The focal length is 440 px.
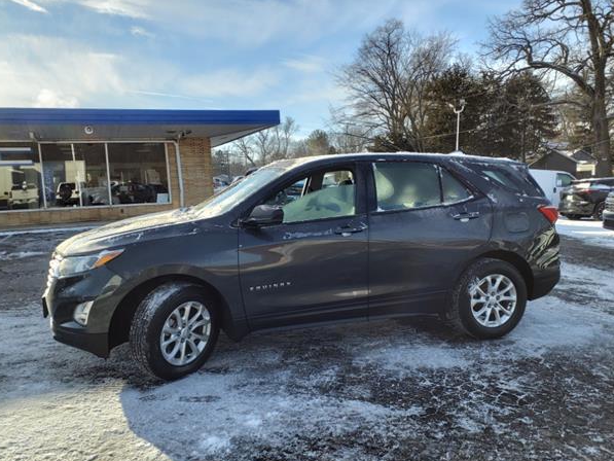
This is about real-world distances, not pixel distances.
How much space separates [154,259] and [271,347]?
1.44 metres

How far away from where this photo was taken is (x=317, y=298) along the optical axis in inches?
146

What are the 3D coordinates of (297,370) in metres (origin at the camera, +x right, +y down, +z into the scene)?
(-0.08, 1.14, 3.60)

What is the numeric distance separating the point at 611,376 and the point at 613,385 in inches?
6.6

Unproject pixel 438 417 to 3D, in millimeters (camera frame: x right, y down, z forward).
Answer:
(865, 1227, 2917)

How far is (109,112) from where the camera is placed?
43.0ft

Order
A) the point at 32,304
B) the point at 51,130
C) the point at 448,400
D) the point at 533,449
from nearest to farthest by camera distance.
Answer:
the point at 533,449 < the point at 448,400 < the point at 32,304 < the point at 51,130

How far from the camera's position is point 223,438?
270cm

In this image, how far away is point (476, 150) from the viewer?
139 feet

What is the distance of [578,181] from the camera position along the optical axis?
54.8 ft

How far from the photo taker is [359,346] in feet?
13.5

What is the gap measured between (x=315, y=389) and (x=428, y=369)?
0.97 metres

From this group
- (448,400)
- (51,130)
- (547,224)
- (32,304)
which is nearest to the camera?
(448,400)

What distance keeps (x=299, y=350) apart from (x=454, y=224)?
1816 millimetres

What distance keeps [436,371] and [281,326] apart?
1299 mm

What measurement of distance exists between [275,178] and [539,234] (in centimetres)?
265

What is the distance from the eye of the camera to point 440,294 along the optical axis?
4072 mm

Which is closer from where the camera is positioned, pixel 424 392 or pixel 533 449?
pixel 533 449

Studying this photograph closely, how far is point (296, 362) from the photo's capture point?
3.76 meters

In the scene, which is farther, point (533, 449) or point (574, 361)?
point (574, 361)

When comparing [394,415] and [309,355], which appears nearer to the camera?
[394,415]

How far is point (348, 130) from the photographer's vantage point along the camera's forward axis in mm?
48394

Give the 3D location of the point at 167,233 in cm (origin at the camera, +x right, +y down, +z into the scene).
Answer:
(-108, 2, 341)
